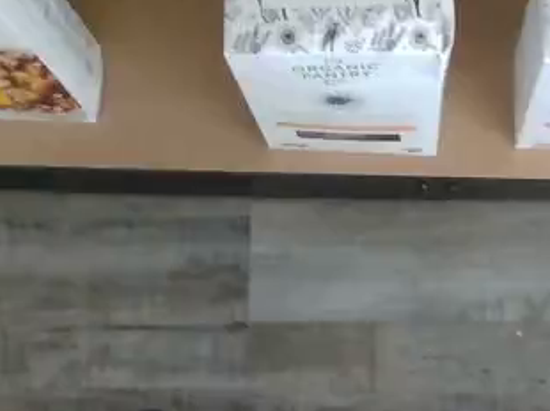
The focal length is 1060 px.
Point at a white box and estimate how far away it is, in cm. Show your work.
Pixel: (339, 36)
Edges: (225, 48), (449, 52)
Apparent span = sqrt((449 - 225)^2 + (52 - 48)^2) = 224 px
Actual span ≈ 12.1 cm
Depth = focal length * actual span / apparent span = 1060 * 12.1 / 224 = 57.3 cm
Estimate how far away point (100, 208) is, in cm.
83.7
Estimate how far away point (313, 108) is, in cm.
66.1
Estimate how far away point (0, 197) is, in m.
0.843
